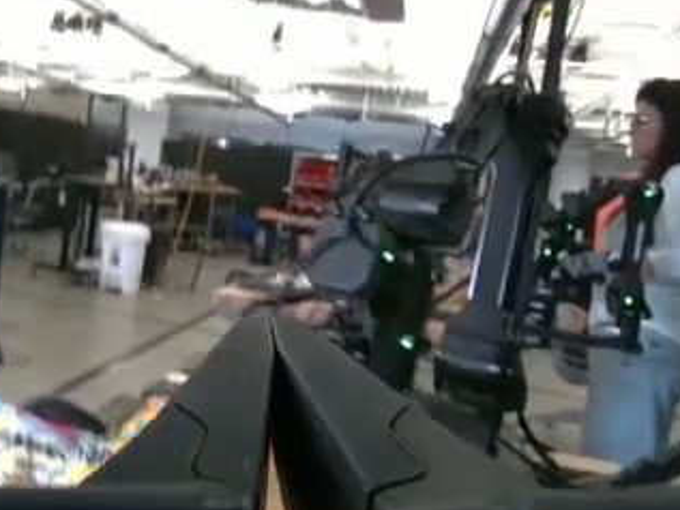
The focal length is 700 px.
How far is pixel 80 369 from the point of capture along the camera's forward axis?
3.642m

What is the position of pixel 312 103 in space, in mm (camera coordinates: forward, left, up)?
(5553, 237, 1206)

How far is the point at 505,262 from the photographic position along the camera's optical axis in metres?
0.772

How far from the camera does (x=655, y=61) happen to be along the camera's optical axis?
5.151m

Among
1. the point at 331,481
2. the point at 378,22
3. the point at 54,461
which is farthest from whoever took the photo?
the point at 378,22

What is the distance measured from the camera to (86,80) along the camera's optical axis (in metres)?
5.393

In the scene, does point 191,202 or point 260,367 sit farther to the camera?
point 191,202

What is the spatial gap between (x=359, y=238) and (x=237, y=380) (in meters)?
0.467

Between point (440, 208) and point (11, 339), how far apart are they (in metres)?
3.949

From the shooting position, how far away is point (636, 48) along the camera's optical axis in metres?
5.133

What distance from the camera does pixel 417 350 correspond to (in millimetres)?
587

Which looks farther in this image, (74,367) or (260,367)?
(74,367)

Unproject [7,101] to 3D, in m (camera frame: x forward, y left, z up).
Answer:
(5.325, 2.738, 1.269)

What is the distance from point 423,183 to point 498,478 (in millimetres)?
545

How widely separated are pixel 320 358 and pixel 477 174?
55.1 cm

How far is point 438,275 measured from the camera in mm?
608

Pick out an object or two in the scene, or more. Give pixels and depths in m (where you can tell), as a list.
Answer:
- person (657, 266)
- white bin (127, 249): 5.476 m

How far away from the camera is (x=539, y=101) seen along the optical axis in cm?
74.0
